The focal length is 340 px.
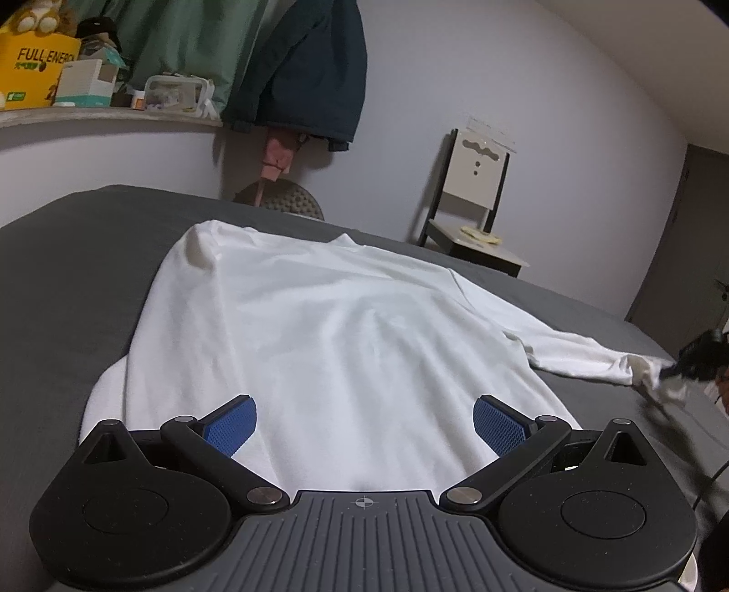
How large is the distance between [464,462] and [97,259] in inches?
14.33

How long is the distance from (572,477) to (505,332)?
0.372 m

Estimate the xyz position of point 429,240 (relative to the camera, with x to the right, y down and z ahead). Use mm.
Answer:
(350, -444, 1834)

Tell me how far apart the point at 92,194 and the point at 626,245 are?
3.142 m

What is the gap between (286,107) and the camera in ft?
3.655

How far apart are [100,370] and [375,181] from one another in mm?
1778

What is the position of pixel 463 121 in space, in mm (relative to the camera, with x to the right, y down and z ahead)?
(544, -1104, 1635)

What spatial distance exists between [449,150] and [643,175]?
175.0 centimetres

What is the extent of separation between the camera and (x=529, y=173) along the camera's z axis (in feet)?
5.971

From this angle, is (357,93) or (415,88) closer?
(357,93)

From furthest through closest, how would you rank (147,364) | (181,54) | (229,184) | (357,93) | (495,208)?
(495,208) → (229,184) → (357,93) → (181,54) → (147,364)

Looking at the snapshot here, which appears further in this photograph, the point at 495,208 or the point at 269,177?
the point at 495,208

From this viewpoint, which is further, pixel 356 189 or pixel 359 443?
pixel 356 189

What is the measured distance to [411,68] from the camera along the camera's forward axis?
4.742ft

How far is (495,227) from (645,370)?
1710mm

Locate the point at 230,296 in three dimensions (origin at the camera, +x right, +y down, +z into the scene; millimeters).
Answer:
(-112, -21, 274)

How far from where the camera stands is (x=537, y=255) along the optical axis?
209.2 cm

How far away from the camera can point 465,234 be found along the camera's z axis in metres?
1.702

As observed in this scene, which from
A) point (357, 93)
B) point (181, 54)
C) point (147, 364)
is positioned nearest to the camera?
point (147, 364)

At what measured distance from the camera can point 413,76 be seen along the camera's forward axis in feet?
4.826

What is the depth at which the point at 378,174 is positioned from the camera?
1729 millimetres

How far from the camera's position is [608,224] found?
2.060 m

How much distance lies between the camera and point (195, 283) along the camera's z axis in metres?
0.247
